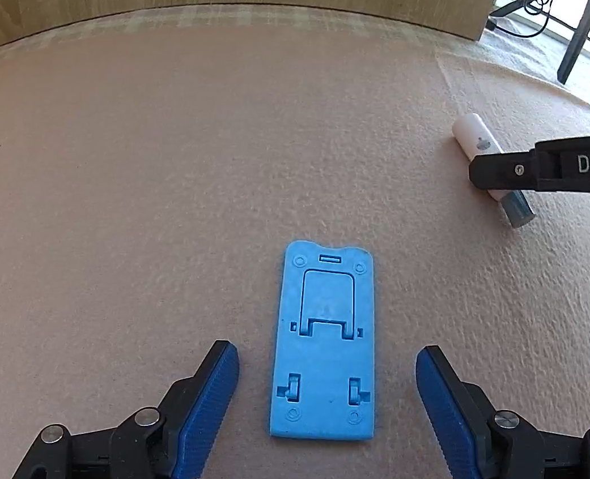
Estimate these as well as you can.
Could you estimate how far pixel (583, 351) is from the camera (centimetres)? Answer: It's roughly 14.0 cm from the lens.
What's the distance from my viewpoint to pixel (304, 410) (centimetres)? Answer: About 11.6 cm from the camera.
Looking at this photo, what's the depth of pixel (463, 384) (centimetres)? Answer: Approximately 8.6 cm.
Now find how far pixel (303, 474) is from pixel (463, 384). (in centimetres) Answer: Looks like 7.1 cm.
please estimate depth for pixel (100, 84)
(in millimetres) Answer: Somewhere near 206 mm.
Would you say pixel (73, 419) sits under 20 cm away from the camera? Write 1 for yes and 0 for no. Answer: 1
